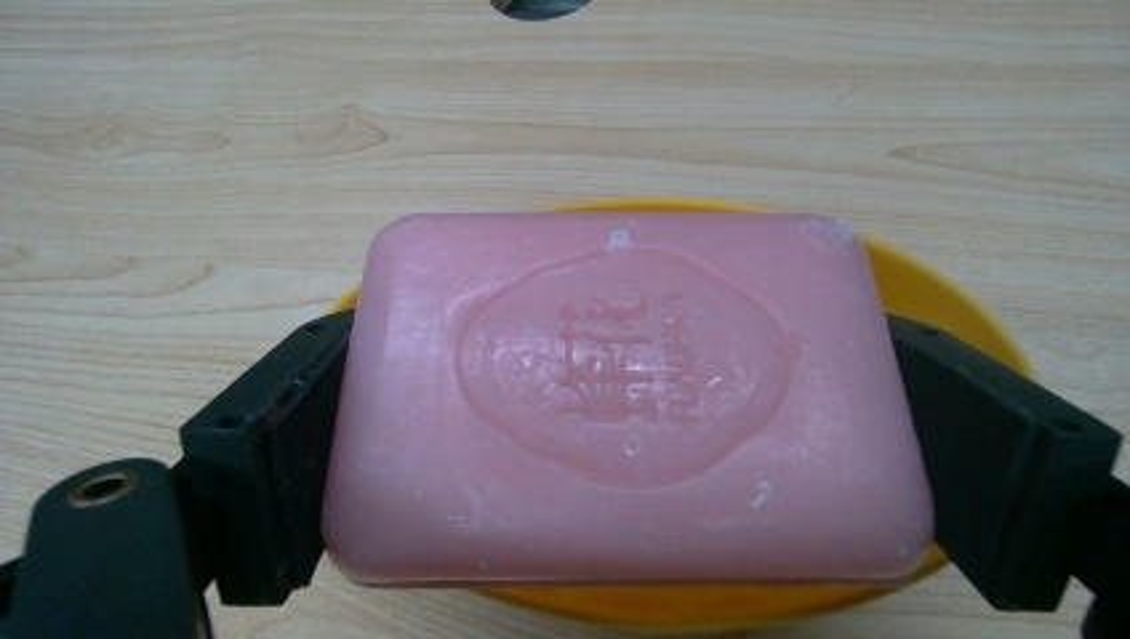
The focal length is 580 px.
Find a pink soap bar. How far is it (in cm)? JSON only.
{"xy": [624, 416], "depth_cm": 7.0}
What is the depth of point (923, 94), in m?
0.189
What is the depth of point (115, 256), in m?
0.207
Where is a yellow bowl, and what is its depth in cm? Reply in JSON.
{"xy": [646, 608], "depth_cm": 8.6}
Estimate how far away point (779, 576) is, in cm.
6.6
